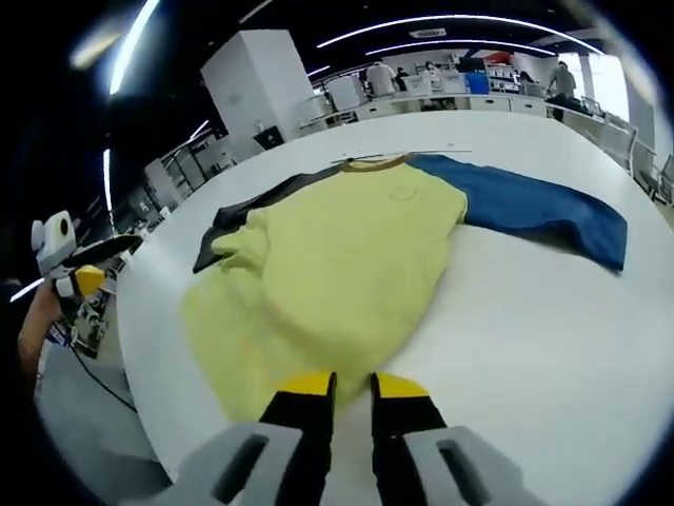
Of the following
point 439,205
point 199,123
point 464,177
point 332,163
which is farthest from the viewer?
point 199,123

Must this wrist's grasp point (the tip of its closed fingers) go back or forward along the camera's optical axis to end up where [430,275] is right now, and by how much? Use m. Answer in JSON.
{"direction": "forward", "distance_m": 0.020}

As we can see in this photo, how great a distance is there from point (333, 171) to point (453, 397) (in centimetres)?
39.7

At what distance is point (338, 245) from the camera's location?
211 mm

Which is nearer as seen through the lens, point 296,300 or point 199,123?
point 296,300

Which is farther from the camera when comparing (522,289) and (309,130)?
(309,130)

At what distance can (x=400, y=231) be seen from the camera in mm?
197

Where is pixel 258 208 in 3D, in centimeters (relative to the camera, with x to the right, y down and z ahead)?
(-16.4, -11.2, 36.7)

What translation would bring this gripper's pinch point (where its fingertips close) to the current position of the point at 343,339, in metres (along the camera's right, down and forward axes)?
(-0.015, -0.014, -0.002)

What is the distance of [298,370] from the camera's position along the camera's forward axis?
132 mm

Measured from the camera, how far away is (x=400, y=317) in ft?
0.435

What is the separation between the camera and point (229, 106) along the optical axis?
2131mm

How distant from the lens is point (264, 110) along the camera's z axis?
2.090 meters

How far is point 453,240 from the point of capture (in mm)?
177

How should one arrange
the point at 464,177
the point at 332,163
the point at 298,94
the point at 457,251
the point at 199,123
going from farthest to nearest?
the point at 199,123, the point at 298,94, the point at 332,163, the point at 464,177, the point at 457,251

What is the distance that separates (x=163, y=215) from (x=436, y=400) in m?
1.741

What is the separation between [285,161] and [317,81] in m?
6.063

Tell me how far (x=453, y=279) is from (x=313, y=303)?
10.2 cm

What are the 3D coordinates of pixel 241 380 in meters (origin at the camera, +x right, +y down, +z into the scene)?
(-0.083, 0.085, 0.141)

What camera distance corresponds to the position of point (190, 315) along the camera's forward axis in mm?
224

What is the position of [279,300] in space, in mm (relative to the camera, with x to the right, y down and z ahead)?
(-50, 22, 153)

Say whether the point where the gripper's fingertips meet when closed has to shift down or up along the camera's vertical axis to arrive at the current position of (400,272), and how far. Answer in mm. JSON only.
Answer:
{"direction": "up", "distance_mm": 53}

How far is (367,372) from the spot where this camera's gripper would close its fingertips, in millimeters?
12

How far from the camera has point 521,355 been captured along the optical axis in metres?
0.093

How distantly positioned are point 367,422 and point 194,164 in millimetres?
7178

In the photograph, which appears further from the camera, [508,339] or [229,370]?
[229,370]

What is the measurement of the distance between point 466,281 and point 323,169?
1.296 ft
